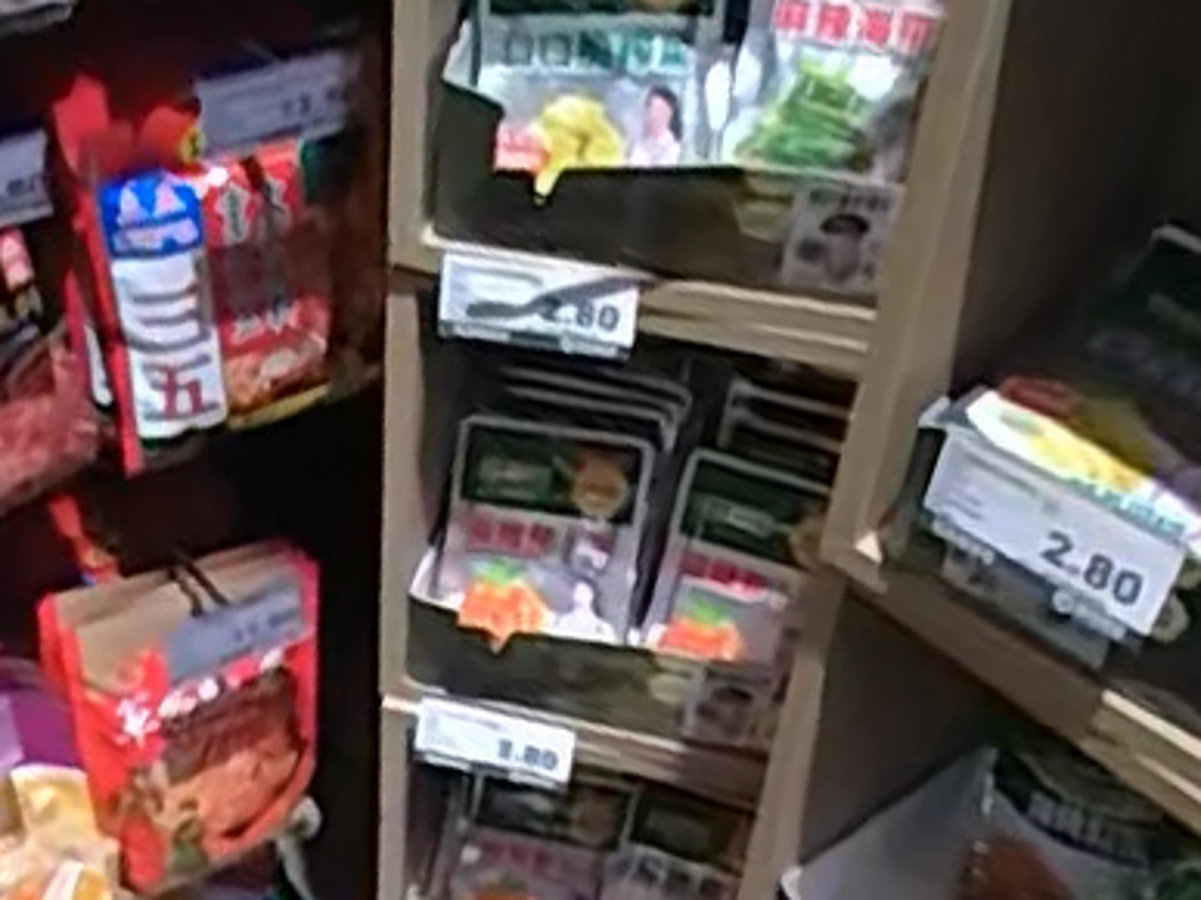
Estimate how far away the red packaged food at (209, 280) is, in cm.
102.1
